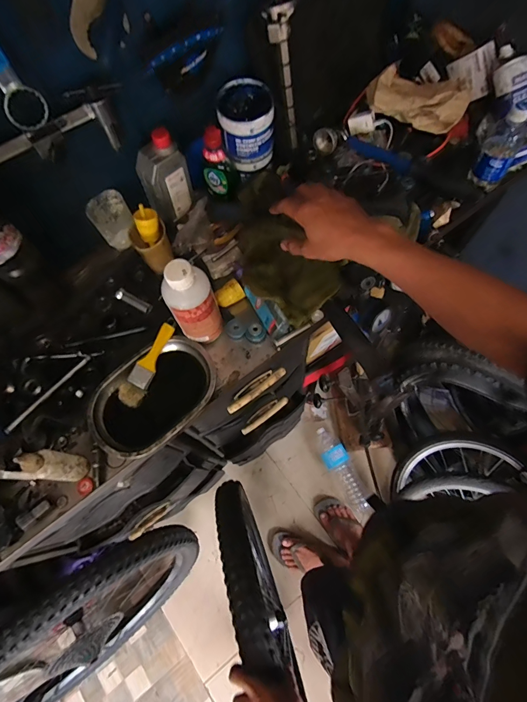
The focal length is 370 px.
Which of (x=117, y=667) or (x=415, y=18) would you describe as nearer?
(x=415, y=18)

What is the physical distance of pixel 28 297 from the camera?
651mm

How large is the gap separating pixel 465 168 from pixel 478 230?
296 millimetres

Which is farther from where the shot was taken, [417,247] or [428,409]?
[428,409]

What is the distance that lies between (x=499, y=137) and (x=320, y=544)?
48.23 inches

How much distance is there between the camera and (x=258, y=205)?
28.42 inches

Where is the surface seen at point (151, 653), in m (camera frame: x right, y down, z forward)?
(-0.368, 0.995, 1.208)

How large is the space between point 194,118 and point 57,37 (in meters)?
0.250

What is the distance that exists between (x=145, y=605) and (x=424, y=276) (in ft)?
4.307

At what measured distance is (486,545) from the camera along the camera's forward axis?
0.310 meters

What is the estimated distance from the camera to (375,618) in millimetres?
401

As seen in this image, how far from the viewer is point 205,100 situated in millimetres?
669

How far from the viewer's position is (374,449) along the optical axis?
1346 mm

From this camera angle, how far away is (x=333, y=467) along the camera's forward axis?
1.333m

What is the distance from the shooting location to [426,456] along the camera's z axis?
125.0 centimetres

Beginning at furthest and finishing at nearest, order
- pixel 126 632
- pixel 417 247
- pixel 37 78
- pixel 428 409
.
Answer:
pixel 428 409 → pixel 126 632 → pixel 37 78 → pixel 417 247

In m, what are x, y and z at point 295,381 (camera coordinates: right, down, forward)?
(0.082, 0.081, 0.958)

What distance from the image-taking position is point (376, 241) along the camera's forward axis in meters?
0.441

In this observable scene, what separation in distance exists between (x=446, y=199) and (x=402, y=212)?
0.487 ft

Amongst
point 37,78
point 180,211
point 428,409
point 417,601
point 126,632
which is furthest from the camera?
point 428,409

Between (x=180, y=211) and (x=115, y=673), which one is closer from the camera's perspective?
(x=180, y=211)

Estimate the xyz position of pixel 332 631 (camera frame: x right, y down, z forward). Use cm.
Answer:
(10.9, 44.6, 58.4)

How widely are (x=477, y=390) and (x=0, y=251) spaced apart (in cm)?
115.2
